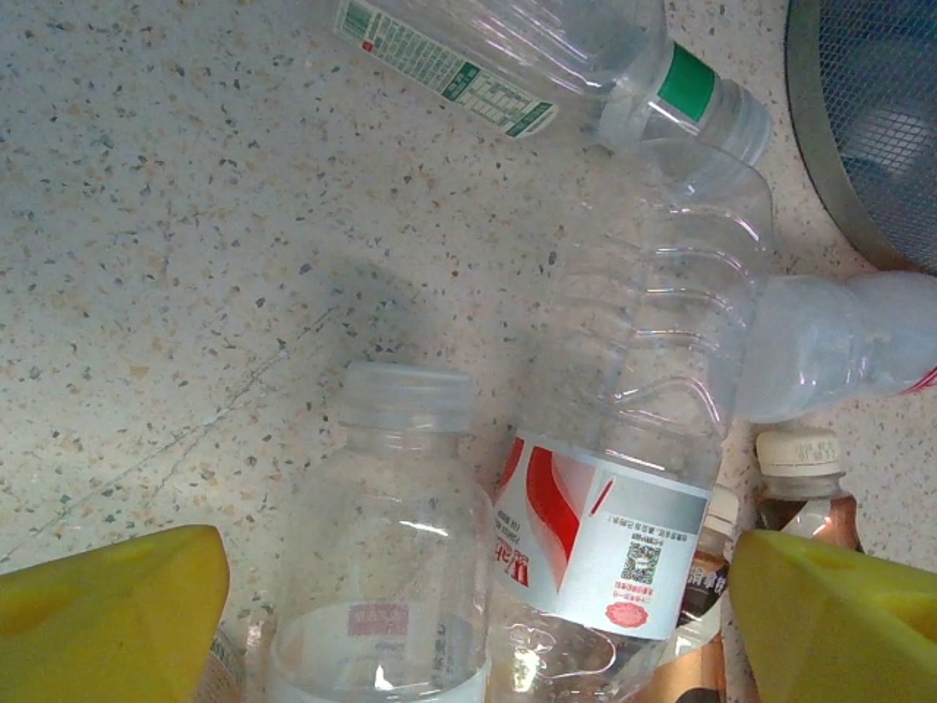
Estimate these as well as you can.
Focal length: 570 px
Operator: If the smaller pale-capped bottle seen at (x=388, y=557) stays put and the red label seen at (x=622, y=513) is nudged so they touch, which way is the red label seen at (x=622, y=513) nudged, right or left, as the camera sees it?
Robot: left
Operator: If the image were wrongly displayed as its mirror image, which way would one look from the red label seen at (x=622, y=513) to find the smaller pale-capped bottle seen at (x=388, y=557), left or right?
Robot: right
